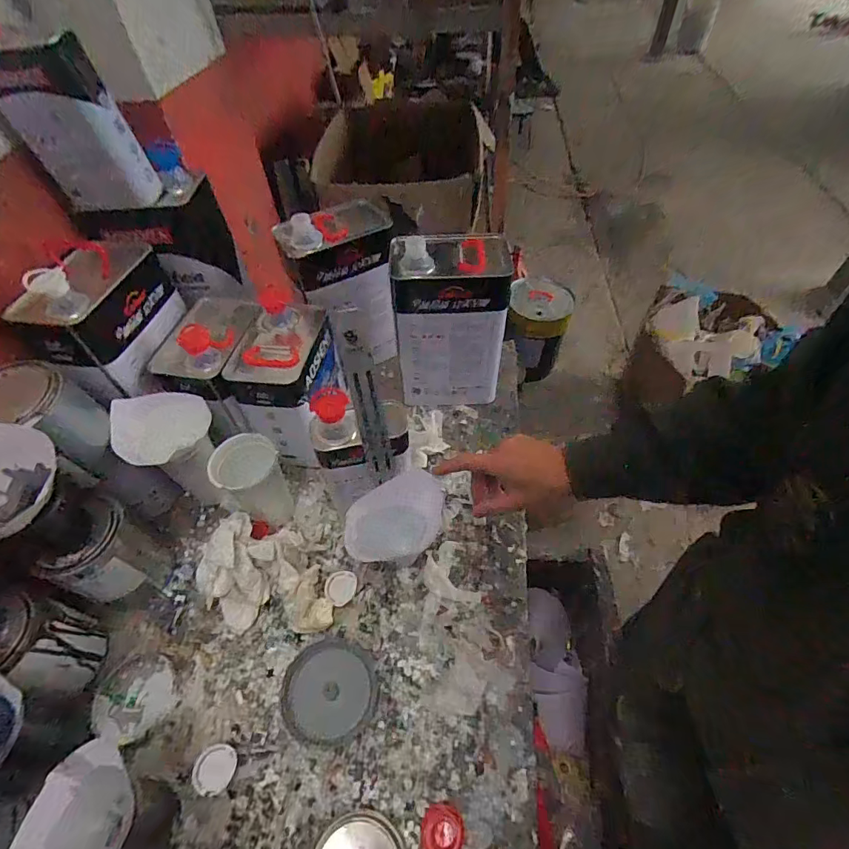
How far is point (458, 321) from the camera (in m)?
0.672
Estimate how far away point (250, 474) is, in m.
0.583
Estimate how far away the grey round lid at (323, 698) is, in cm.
52.3
